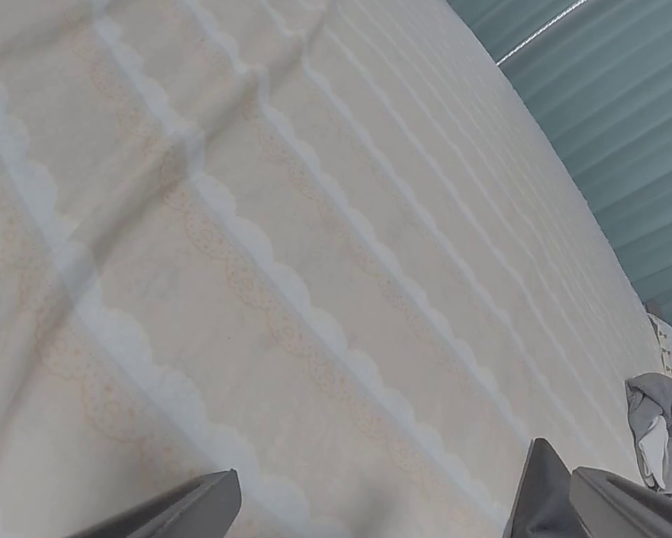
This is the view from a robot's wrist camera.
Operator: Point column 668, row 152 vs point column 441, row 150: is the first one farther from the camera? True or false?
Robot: true
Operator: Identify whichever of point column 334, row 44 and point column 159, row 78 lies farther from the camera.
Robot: point column 334, row 44
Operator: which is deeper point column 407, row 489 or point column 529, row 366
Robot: point column 529, row 366
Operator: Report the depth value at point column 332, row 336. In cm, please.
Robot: 18.2 centimetres
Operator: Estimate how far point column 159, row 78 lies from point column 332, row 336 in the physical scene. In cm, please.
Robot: 17.3 centimetres
